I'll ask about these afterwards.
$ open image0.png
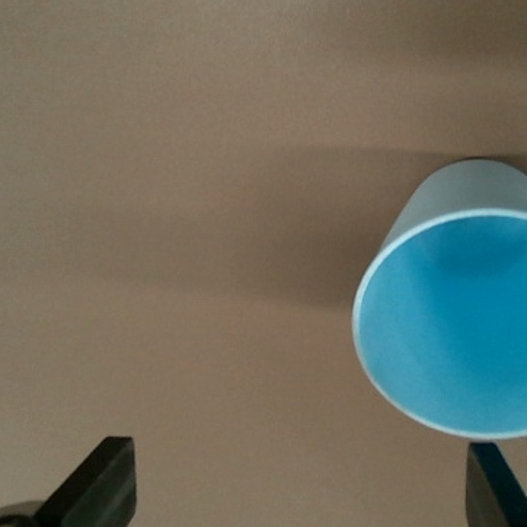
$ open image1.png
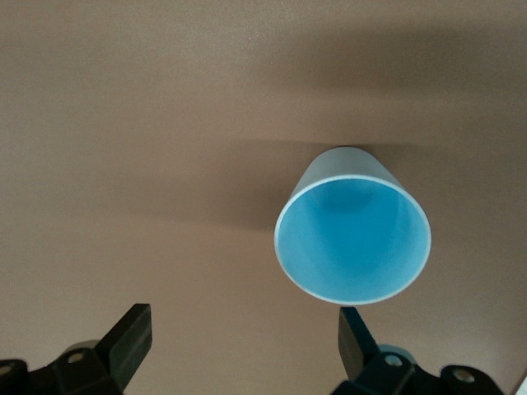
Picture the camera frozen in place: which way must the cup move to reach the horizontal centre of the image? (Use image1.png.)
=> Left.
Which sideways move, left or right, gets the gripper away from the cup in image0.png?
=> Left.
